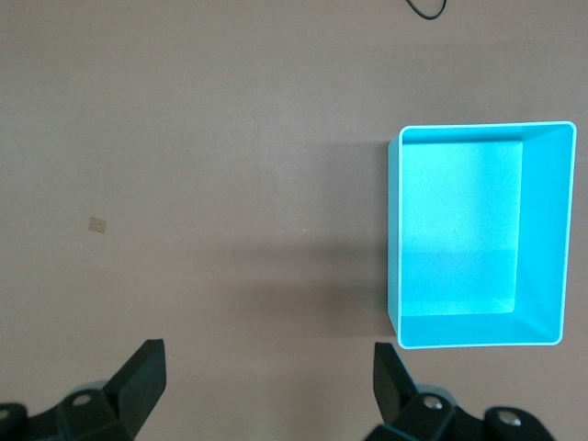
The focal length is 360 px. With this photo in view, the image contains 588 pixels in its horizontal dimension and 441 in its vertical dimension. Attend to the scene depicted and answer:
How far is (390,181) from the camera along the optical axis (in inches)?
22.10

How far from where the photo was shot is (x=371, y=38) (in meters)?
0.562

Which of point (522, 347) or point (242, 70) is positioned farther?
point (522, 347)

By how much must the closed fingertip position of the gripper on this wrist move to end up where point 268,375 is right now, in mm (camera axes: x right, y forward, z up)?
(-38, 468, -214)

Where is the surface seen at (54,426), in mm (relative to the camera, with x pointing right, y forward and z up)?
(-68, 99, -57)

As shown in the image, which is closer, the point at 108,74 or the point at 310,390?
the point at 108,74

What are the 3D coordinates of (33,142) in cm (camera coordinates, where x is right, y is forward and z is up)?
(-44.1, 59.0, 13.3)

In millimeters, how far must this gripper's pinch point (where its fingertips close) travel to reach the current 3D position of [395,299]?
404

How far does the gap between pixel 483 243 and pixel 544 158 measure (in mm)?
158

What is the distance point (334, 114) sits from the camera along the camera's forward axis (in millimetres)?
577

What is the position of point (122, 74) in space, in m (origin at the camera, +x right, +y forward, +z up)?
(-0.283, 0.575, 0.240)

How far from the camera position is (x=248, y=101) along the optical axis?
57.7 centimetres

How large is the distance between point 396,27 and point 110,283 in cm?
64.1

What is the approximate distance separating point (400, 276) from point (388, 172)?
17.4cm

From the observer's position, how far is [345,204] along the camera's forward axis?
594 mm

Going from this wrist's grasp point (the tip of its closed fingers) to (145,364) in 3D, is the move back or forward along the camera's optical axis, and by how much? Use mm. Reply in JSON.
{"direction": "back", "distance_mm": 34}

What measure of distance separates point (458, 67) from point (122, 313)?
0.702 metres

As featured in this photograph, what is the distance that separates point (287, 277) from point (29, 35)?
1.887 feet

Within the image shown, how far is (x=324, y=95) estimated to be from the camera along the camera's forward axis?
0.574 metres

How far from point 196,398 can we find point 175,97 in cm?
52.7

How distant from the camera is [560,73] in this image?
0.563 meters

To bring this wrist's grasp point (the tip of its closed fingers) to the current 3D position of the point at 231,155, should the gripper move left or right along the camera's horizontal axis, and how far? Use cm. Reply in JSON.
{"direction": "left", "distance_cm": 9.5}

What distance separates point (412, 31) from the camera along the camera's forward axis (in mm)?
560

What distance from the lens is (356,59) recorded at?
567 mm

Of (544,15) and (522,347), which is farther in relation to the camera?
(522,347)
